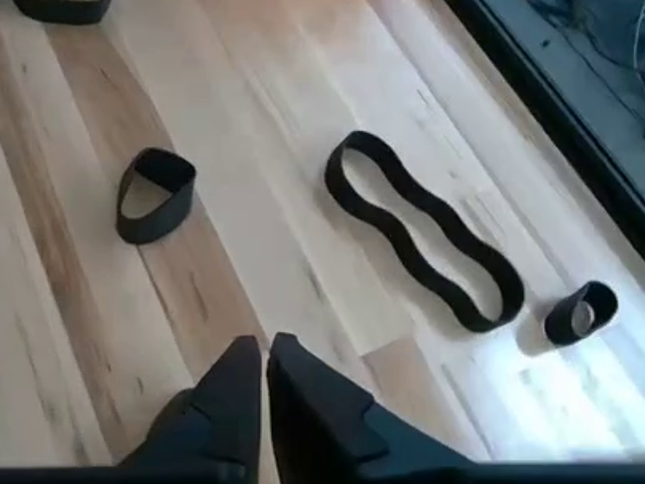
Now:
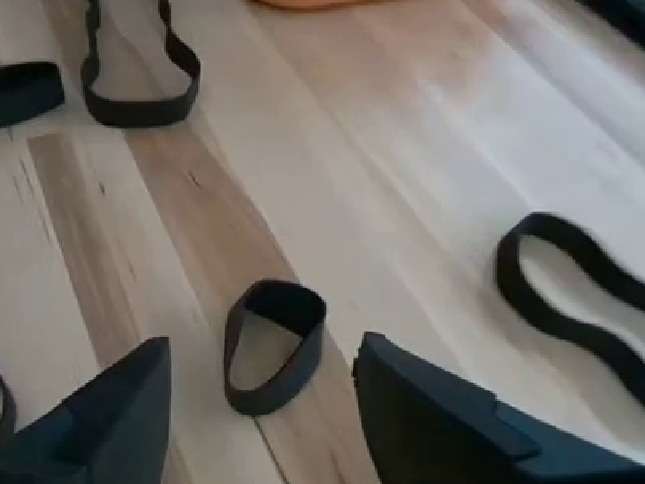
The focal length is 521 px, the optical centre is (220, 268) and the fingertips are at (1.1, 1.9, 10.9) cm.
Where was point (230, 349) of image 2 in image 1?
[122, 195]
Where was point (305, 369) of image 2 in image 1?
[176, 217]
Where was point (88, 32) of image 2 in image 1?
out of view
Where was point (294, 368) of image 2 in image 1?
[167, 212]
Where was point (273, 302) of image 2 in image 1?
[154, 165]
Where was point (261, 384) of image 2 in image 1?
[140, 216]
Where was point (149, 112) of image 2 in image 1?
[66, 11]
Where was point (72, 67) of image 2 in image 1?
out of view
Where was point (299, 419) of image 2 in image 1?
[171, 252]
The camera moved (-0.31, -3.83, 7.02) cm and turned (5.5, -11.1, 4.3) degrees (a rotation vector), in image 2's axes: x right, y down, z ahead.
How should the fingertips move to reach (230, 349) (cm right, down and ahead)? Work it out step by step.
Same point in image 1: (122, 195)
Lens distortion: small
Corrected for the turn = (122, 195) rotated by (-5.5, 11.1, -4.3) degrees = (221, 250)
Parallax in y = 250 - 349 = -99 px
Pixels from centre = 250 - 268 = -18 px
Depth = (focal length * move down - pixels from centre * move ahead) / parallax = (521 * (-3.83) - (-18) * 7.02) / (-99) = (-1995.43 - (-126.36)) / (-99) = -1869.07 / (-99) = 18.9 cm
Right of the camera = (x - centre x) * depth / focal length = (230 - 220) * 18.9 / 521 = 0.4 cm
Down from the camera = (y - centre y) * depth / focal length = (349 - 268) * 18.9 / 521 = 2.9 cm
From the fingertips = (right, down, depth) - fingertips = (0.4, 2.9, 18.9) - (1.1, 1.9, 10.9) = (-0.7, 1.0, 8.0) cm
Between the fingers? no
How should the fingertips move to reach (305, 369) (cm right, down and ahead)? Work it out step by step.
Same point in image 1: (176, 217)
Lens distortion: small
Corrected for the turn = (176, 217) rotated by (-5.5, 11.1, -4.3) degrees = (275, 267)
Parallax in y = 267 - 369 = -102 px
Pixels from centre = 267 - 268 = -1 px
Depth = (focal length * move down - pixels from centre * move ahead) / parallax = (521 * (-3.83) - (-1) * 7.02) / (-102) = (-1995.43 - (-7.02)) / (-102) = -1988.41 / (-102) = 19.5 cm
Right of the camera = (x - centre x) * depth / focal length = (305 - 220) * 19.5 / 521 = 3.2 cm
Down from the camera = (y - centre y) * depth / focal length = (369 - 268) * 19.5 / 521 = 3.8 cm
From the fingertips = (right, down, depth) - fingertips = (3.2, 3.8, 19.5) - (1.1, 1.9, 10.9) = (2.1, 1.9, 8.6) cm
Between the fingers? no
